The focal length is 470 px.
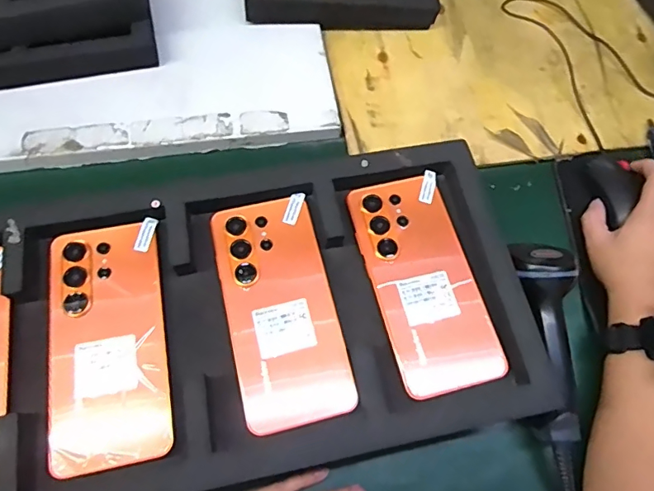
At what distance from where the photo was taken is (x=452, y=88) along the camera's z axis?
1.748ft

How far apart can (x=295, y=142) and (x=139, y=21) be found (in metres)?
0.203

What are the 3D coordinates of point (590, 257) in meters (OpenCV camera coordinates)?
(0.252, 0.011, 0.448)

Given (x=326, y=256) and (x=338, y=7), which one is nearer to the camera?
(x=326, y=256)

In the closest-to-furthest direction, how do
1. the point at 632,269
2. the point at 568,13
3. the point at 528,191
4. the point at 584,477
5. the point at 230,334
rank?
the point at 230,334, the point at 584,477, the point at 632,269, the point at 528,191, the point at 568,13

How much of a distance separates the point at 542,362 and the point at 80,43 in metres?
0.509

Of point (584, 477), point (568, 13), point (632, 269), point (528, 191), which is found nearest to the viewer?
point (584, 477)

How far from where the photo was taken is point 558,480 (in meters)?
0.375

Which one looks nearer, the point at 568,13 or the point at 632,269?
the point at 632,269

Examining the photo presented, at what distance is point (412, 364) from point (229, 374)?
0.129m

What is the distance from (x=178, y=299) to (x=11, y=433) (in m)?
0.130

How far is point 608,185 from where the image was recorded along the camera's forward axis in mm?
486

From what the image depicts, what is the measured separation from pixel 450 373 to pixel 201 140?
1.054 ft

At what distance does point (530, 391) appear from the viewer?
1.055 ft

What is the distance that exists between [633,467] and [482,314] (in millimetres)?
156

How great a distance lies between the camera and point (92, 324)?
0.331 meters

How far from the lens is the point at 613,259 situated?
0.432 meters

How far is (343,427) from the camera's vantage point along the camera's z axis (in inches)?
12.16

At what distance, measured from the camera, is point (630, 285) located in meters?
0.416

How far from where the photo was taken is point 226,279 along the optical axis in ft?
1.151

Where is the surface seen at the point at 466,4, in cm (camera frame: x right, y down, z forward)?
(17.3, -30.0, 58.6)

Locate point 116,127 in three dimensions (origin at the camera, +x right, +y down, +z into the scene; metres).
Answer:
(-0.210, -0.117, 0.466)

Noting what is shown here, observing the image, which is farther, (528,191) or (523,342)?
(528,191)
